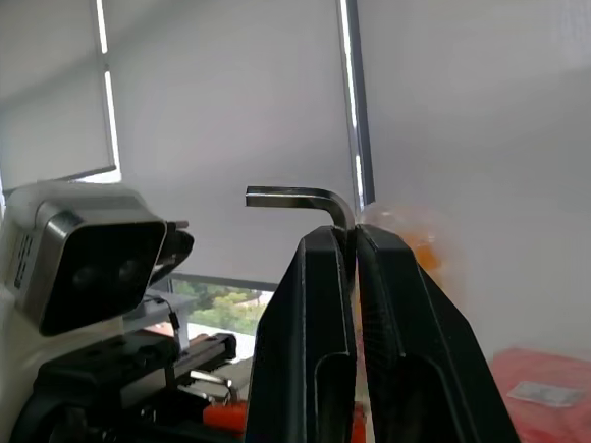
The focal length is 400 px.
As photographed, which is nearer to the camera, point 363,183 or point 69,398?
point 69,398

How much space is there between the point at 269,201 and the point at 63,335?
84mm

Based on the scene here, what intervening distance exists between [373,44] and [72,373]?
794mm

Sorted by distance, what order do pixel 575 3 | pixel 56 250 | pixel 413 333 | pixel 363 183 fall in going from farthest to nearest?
1. pixel 363 183
2. pixel 575 3
3. pixel 56 250
4. pixel 413 333

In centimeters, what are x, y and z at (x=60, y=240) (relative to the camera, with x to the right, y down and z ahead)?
(-6.5, 0.5, 11.0)

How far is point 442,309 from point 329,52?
2.777 ft

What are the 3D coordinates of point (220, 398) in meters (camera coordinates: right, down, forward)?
(-0.027, 0.065, 0.146)

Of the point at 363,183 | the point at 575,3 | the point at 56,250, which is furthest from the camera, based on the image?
the point at 363,183

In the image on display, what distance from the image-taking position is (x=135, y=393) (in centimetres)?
13.1

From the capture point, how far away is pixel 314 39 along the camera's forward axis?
0.842 metres

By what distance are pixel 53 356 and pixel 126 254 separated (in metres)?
0.040

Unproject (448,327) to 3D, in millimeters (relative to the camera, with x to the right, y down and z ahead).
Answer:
(25, 17, 65)

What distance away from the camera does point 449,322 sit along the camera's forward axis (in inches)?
2.60

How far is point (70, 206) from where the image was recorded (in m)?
0.116

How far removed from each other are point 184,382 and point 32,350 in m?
0.053

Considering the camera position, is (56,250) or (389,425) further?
(56,250)

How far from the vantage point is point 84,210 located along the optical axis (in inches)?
4.70

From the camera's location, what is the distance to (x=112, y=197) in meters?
0.133

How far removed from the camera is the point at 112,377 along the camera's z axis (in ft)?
0.404

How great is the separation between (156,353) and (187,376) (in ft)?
0.067

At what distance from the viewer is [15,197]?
11.9 cm

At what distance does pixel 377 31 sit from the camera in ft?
2.525

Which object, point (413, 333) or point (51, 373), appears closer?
point (413, 333)
